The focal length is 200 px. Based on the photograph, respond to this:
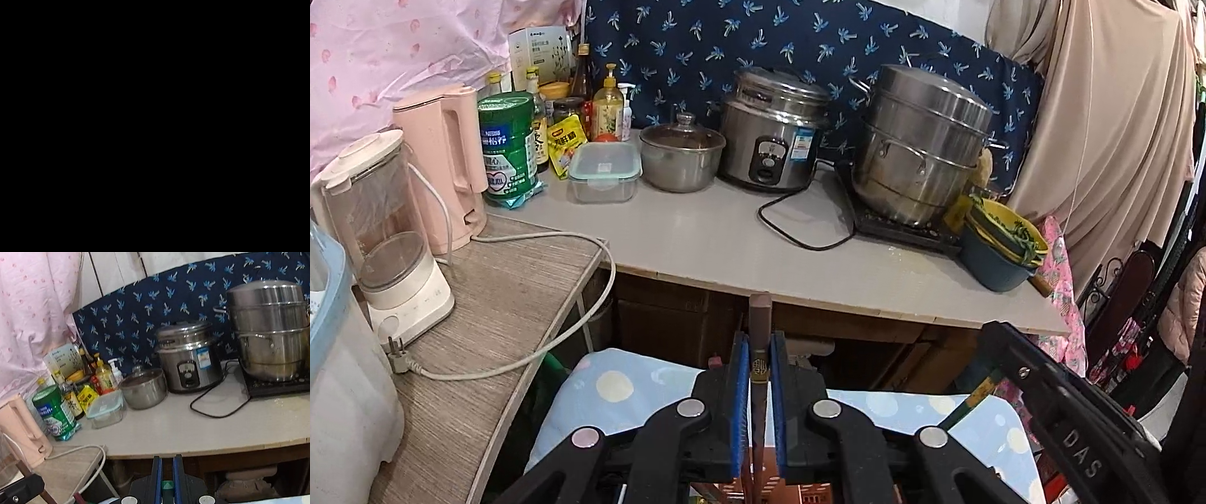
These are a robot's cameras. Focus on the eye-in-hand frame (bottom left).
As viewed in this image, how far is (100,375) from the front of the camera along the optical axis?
0.95m

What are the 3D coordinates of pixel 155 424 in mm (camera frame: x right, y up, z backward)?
(0, -152, -645)

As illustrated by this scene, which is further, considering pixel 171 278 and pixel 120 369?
pixel 120 369

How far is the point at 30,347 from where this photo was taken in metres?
0.83

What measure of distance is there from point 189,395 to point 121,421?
277mm

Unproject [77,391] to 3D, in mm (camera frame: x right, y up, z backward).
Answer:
(-366, -56, -897)

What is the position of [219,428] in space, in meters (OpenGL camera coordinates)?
(0.178, -0.137, -0.522)

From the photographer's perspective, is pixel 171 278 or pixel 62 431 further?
pixel 171 278

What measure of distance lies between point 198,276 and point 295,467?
3.156 feet

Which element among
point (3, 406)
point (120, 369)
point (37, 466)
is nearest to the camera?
point (3, 406)

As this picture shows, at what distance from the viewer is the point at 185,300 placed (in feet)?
2.94

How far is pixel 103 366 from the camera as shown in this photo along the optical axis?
961 mm

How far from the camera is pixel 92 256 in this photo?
1019mm

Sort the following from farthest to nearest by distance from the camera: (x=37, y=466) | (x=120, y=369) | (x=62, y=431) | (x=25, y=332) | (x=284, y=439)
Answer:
1. (x=120, y=369)
2. (x=25, y=332)
3. (x=62, y=431)
4. (x=37, y=466)
5. (x=284, y=439)

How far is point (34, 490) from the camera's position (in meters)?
0.13

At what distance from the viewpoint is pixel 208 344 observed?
0.71 metres

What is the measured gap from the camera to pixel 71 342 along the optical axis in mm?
1112

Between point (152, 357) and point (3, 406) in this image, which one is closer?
point (3, 406)

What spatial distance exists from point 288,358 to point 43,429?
3.018 feet

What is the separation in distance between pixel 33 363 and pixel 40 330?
17.0cm

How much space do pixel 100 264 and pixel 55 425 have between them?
919mm

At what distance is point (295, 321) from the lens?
47.7 centimetres

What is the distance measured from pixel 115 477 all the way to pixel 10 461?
40.4 centimetres
